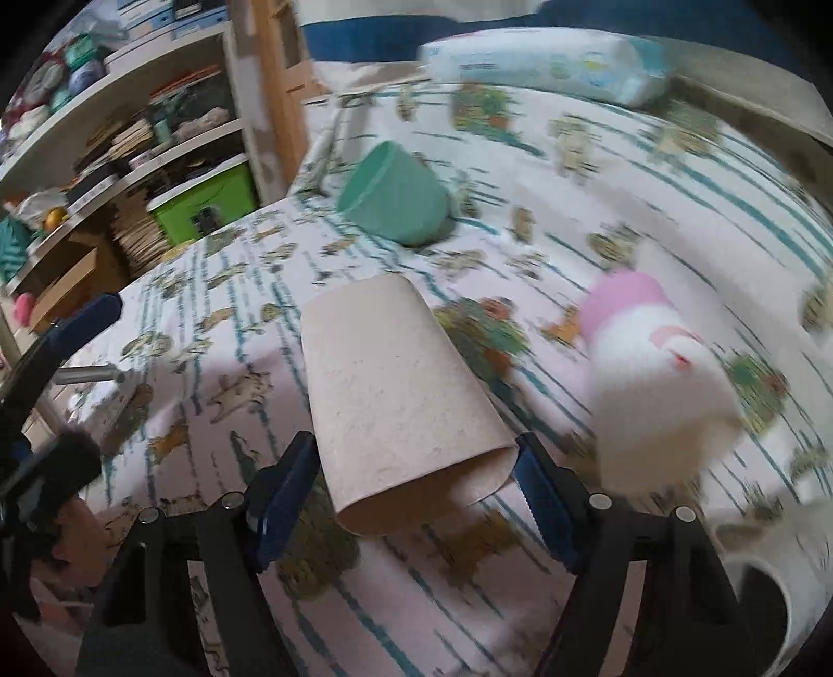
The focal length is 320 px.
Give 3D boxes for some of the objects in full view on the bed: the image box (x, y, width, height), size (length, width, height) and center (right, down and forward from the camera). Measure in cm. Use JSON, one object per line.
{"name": "white cardboard tube", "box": [301, 274, 216, 262], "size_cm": [10.6, 6.6, 6.5], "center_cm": [-1.1, 2.9, 14.4]}

